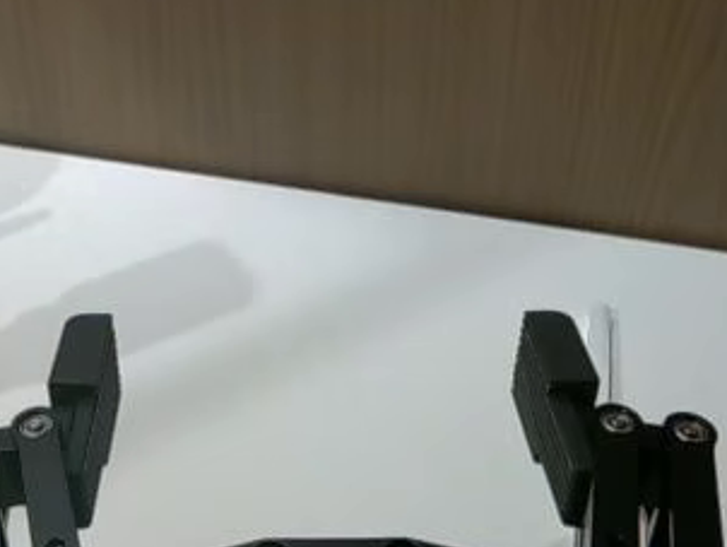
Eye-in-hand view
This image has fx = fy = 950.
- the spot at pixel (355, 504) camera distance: 30.9cm
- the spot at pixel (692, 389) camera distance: 35.6cm
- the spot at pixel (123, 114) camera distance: 45.8cm
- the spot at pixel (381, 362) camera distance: 36.7cm
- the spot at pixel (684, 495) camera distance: 15.2cm
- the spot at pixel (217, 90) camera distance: 43.9cm
